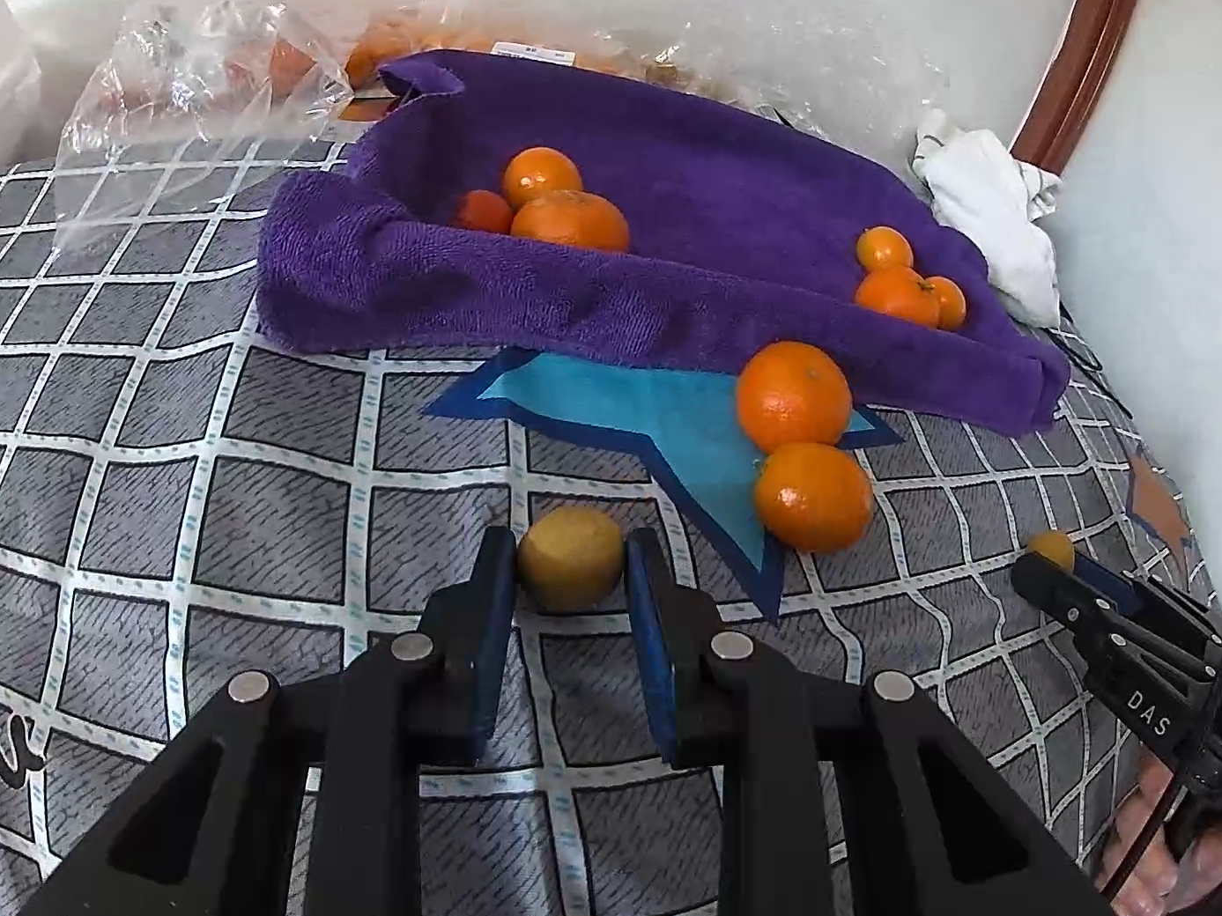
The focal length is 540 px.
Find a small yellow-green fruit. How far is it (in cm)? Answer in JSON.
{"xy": [569, 551], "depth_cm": 11.0}
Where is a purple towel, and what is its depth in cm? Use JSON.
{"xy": [745, 214], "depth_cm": 27.0}
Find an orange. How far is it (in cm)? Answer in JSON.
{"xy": [789, 393], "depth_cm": 15.5}
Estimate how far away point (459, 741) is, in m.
0.063
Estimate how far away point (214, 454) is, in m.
0.117
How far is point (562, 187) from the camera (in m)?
0.199
